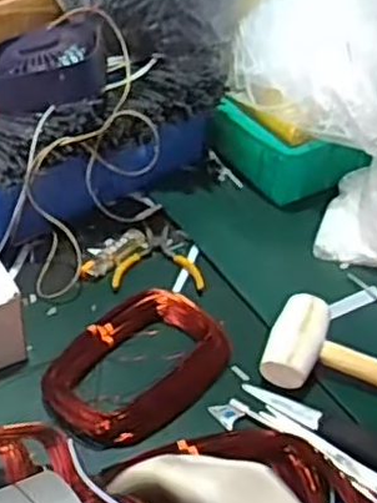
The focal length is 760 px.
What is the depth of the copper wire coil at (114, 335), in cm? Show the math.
Opposite edges: (63, 430), (209, 314)
Real span: about 16.7 cm
Span in pixels = sqrt((209 - 63)^2 + (430 - 314)^2) = 186 px
Depth = focal length * real span / span in pixels = 760 * 16.7 / 186 = 68.2 cm
